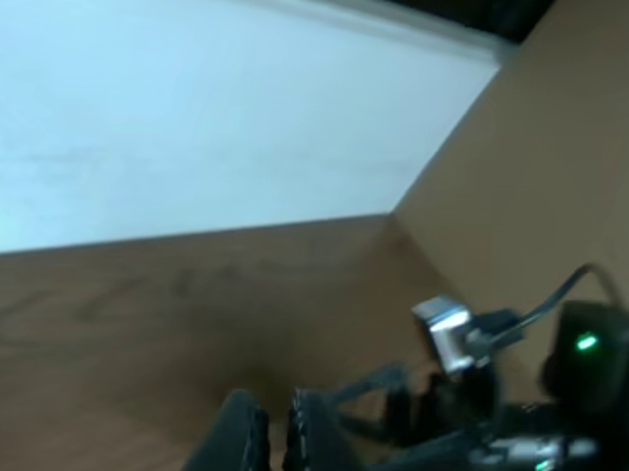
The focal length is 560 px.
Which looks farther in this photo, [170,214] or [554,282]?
[554,282]

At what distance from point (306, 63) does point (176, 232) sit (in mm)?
301

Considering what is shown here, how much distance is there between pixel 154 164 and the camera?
26.21 inches

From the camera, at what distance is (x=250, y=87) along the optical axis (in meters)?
0.666

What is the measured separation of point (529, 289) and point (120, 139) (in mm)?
729

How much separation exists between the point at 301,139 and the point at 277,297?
233 millimetres

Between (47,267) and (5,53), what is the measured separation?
10.68 inches

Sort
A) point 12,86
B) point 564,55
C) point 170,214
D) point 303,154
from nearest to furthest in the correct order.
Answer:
point 12,86
point 170,214
point 303,154
point 564,55

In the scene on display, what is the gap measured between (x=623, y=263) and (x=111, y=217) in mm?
760

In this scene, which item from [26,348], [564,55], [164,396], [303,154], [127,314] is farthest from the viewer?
[564,55]

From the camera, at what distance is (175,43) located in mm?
554

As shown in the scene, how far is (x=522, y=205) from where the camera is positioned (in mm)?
981

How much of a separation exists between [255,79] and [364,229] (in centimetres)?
48.3

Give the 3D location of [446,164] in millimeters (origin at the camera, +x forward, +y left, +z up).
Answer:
(1069, -248, 135)

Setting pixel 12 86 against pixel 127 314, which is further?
pixel 127 314

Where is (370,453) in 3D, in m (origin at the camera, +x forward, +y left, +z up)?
(0.424, -0.041, -0.164)

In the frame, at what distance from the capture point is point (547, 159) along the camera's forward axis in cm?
94.3

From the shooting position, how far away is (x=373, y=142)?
3.044 feet

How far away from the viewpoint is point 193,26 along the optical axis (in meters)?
0.553

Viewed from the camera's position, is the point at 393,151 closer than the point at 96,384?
No

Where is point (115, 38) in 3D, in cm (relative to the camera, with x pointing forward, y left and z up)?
(51.1, 19.0, 18.8)

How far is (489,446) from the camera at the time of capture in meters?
0.330

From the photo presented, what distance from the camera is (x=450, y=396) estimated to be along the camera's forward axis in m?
0.395
